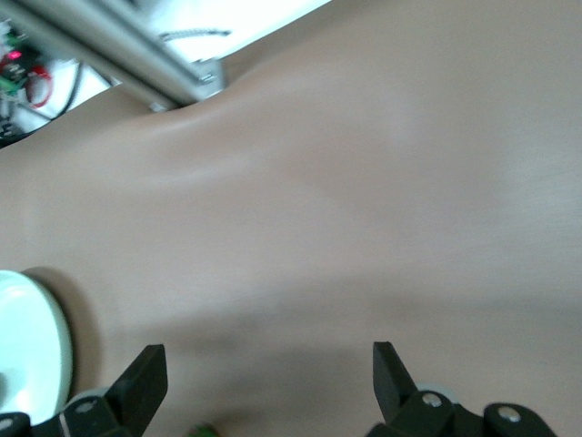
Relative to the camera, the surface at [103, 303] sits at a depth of 35.2 cm.
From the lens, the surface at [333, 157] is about 28.6 cm away.
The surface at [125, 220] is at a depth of 35.4 cm.
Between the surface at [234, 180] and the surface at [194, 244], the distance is 6.9 cm.
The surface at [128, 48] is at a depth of 24.3 cm.
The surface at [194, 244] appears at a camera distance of 32.1 cm.
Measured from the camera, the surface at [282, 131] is 30.4 cm away.
